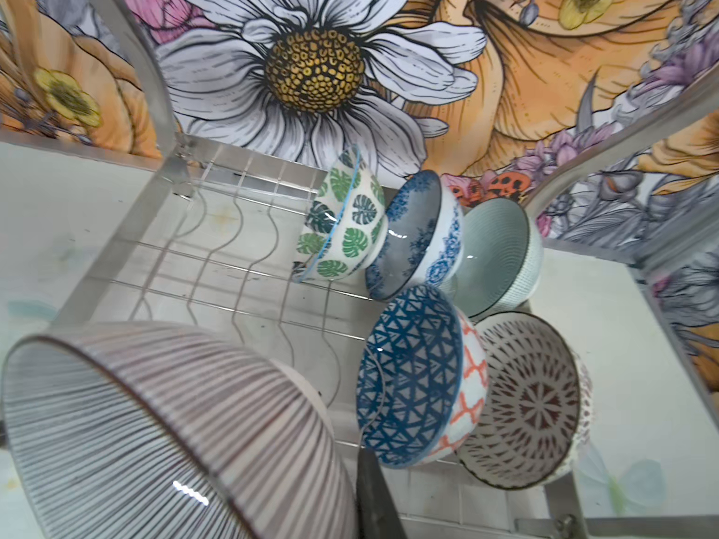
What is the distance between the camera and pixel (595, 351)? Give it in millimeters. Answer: Approx. 385 mm.
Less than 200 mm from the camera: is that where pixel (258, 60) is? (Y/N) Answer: N.
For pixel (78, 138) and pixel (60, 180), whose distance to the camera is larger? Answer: Pixel (78, 138).
